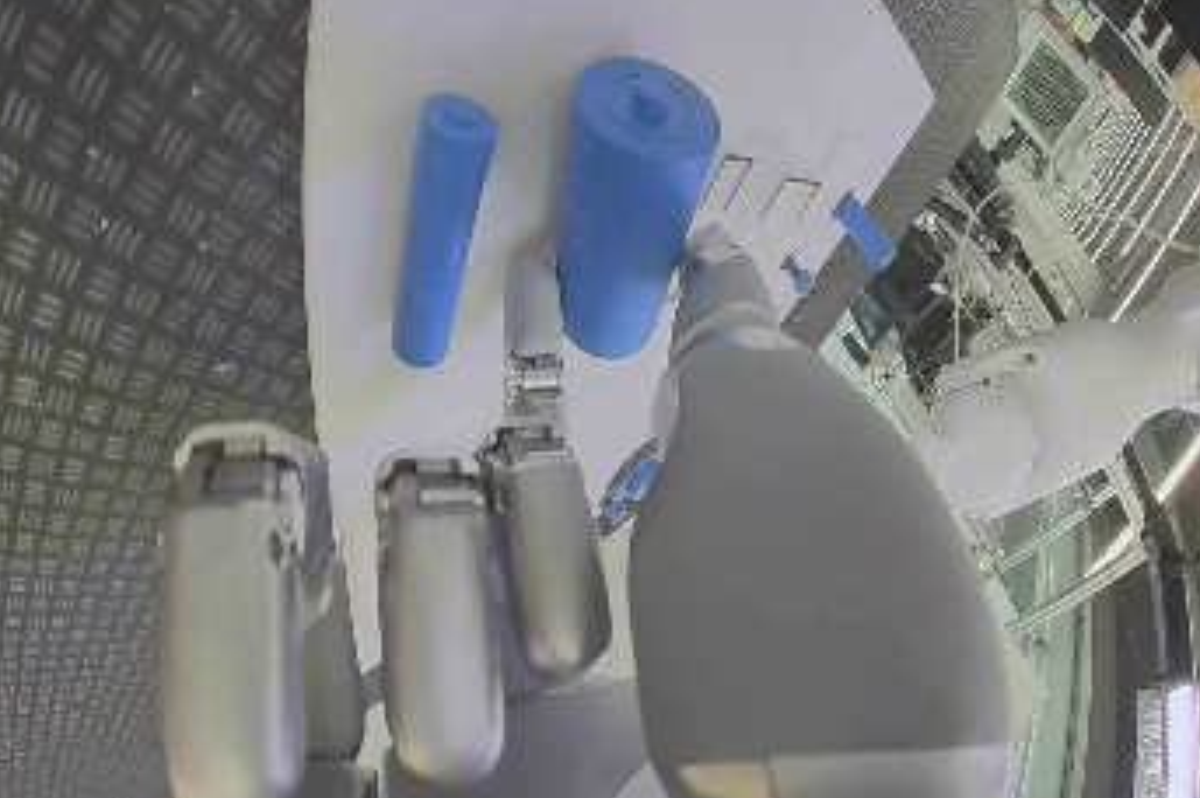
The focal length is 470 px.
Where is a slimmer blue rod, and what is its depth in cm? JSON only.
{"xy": [442, 222], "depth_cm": 8.2}
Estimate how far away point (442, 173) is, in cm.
7.6
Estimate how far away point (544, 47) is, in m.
0.09
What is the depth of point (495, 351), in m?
0.15
